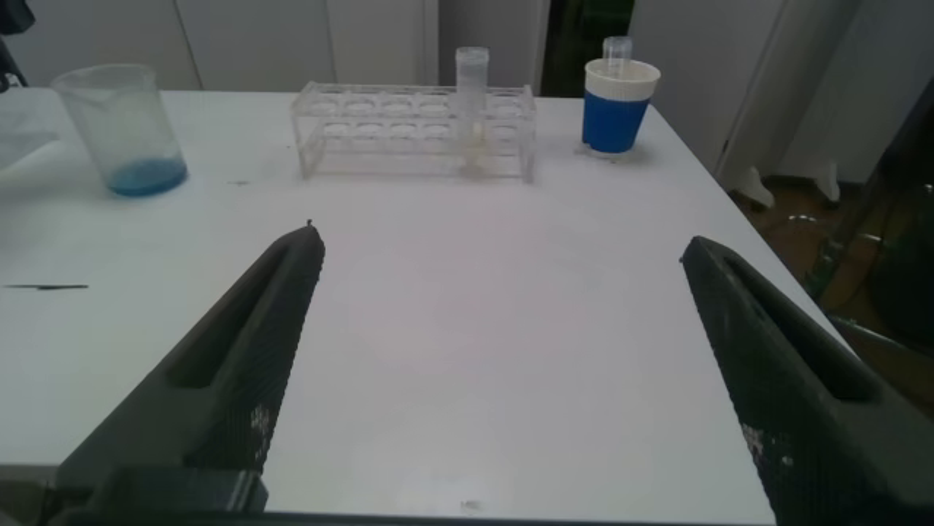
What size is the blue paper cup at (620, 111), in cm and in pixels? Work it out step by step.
Real size ≈ 8.9 cm
Endpoints: (619, 153), (623, 70)
Size in pixels = √((623 − 619)² + (153 − 70)²) = 83 px
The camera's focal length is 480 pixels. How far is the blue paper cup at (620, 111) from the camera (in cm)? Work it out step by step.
Depth = focal length × real size ÷ size in pixels = 480 × 8.9 ÷ 83 = 51.5 cm
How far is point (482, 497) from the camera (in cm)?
24.3
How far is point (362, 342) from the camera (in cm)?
32.2
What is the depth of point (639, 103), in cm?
49.6
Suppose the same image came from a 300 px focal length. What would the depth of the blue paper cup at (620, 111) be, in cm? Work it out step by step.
Depth = focal length × real size ÷ size in pixels = 300 × 8.9 ÷ 83 = 32.2 cm
